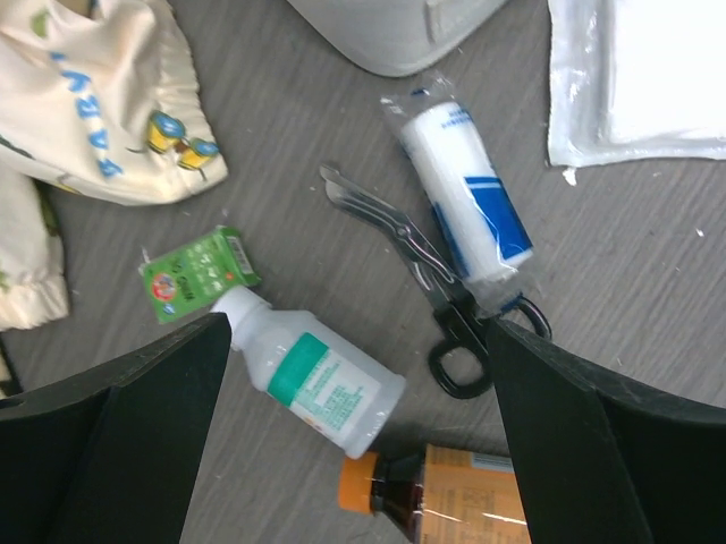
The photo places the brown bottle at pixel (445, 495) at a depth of 19.4 cm.
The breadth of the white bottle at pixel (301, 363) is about 4.1 cm.
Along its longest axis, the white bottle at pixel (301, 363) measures 9.8 cm.
